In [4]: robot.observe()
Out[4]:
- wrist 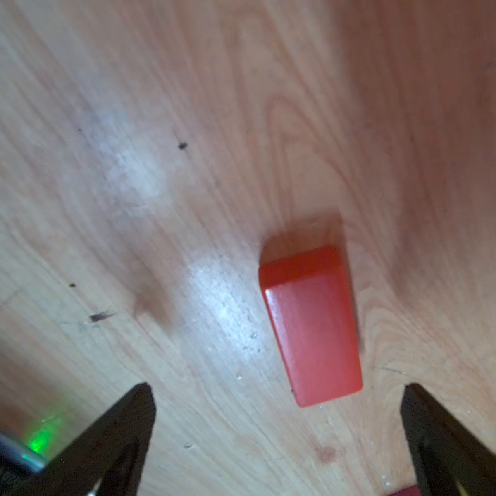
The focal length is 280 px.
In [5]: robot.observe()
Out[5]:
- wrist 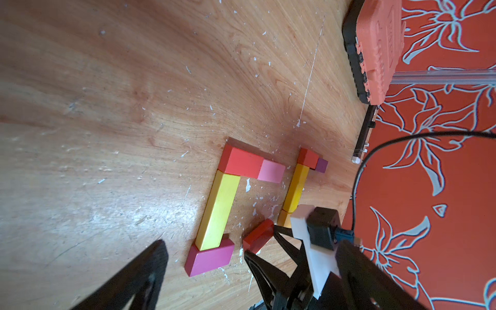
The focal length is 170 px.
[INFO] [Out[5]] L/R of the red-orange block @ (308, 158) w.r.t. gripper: Right
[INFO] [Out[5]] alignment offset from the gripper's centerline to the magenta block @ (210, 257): Left 49 millimeters, then down 119 millimeters
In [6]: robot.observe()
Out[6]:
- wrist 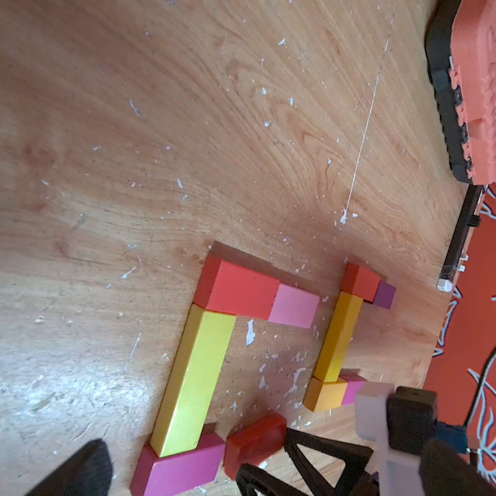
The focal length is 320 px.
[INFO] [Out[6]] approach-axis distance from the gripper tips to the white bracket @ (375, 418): 97 millimeters
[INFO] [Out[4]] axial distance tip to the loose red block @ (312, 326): 13 millimeters
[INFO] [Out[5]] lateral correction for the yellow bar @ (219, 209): Left 38 millimeters
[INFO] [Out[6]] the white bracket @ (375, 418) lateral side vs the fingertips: Right
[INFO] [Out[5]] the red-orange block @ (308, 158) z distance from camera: 337 millimeters
